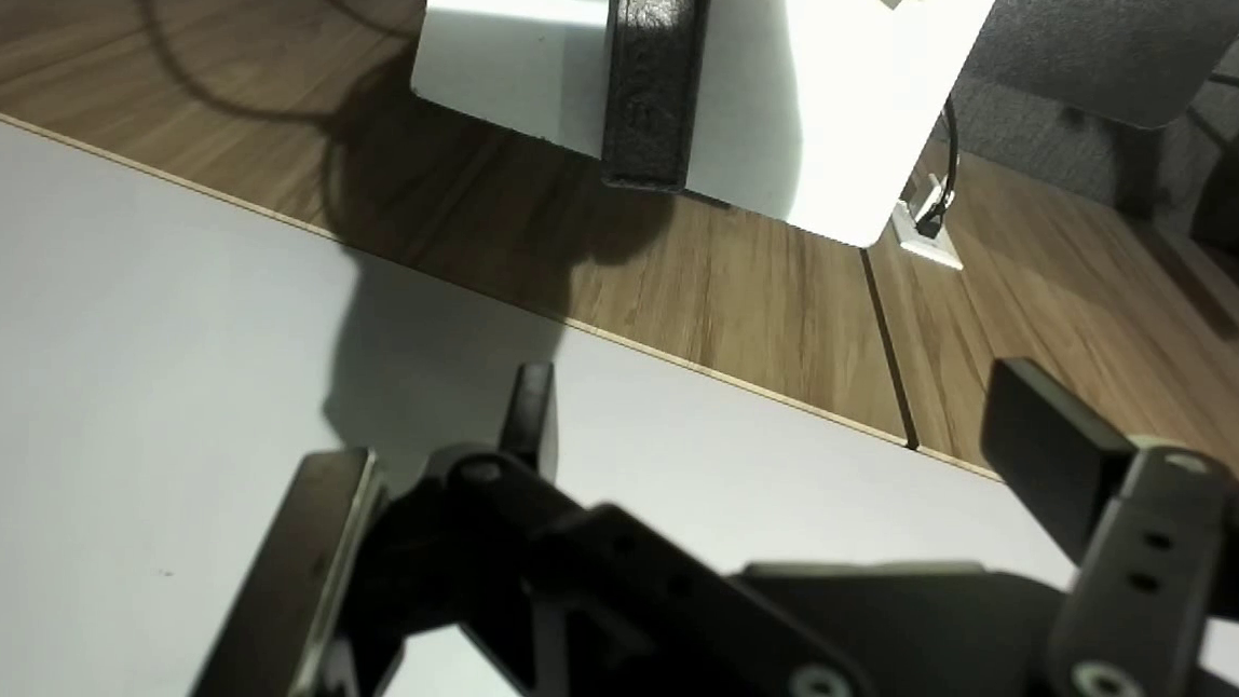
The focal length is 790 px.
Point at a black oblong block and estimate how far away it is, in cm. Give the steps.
Pixel: (658, 72)
Opposite edges: (608, 65), (698, 75)
Size in pixels = sqrt((698 - 608)**2 + (75 - 65)**2) = 91 px
Physical size ~ 5.2 cm
Distance from the camera = focal length * physical size / size in pixels = 790 * 5.2 / 91 = 45.1 cm
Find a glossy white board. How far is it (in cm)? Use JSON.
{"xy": [213, 310], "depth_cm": 51.8}
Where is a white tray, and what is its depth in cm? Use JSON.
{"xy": [747, 125], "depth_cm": 46.6}
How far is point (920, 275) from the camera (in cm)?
90.6
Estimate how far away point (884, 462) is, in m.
0.620
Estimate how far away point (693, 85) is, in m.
0.451
